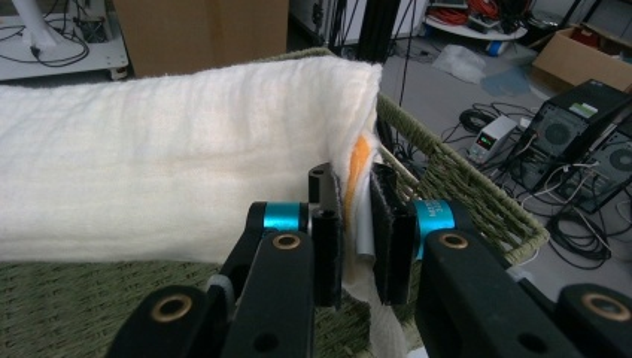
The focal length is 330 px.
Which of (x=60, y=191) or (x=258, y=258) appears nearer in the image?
(x=258, y=258)

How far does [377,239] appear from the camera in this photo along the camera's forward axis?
8.3 centimetres

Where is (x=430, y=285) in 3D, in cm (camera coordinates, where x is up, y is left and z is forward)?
(-2.3, -2.4, 6.9)

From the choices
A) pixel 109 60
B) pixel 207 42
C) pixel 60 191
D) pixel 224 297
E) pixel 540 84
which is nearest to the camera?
pixel 224 297

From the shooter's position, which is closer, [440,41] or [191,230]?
[191,230]

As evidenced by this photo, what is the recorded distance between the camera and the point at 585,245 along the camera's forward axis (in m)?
1.188

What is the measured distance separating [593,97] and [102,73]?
87.10 inches

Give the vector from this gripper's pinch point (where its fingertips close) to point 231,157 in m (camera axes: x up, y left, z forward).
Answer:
(0.016, 0.046, 0.033)

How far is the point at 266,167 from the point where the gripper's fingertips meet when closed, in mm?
46

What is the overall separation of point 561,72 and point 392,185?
2.403 metres

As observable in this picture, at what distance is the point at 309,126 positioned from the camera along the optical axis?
0.433ft

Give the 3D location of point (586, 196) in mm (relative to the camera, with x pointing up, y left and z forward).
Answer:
(-69, -1060, 1258)

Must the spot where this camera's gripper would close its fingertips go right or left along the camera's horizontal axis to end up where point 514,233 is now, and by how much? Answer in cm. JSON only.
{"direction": "right", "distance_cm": 11.8}

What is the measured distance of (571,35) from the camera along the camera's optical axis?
6.487 ft

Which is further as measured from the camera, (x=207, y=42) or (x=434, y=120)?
(x=434, y=120)

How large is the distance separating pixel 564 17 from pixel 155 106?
119.46 inches

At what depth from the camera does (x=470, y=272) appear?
5.9 cm

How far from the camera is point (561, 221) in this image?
1.253m

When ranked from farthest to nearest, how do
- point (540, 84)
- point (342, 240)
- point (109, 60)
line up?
1. point (540, 84)
2. point (109, 60)
3. point (342, 240)

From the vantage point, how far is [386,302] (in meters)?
0.080

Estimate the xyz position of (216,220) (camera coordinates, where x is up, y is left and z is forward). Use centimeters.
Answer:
(-1.9, 4.5, 14.8)

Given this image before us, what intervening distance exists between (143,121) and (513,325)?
0.159 metres

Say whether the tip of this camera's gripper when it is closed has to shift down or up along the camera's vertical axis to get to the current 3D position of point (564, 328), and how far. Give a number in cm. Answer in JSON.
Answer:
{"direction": "down", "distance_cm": 1.9}

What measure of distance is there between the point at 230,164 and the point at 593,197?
61.50 inches

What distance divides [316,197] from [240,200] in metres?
0.061

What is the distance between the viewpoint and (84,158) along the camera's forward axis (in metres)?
0.144

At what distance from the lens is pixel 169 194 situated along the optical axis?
144 millimetres
